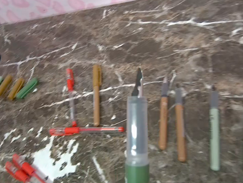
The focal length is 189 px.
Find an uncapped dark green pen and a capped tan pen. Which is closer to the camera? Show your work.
Uncapped dark green pen: pixel (136, 174), depth ≈ 8.5 cm
Capped tan pen: pixel (96, 95), depth ≈ 37.1 cm
Depths: 8.5 < 37.1
Closer: uncapped dark green pen
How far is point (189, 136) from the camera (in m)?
0.284
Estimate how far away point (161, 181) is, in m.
0.261
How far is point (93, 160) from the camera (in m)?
0.308
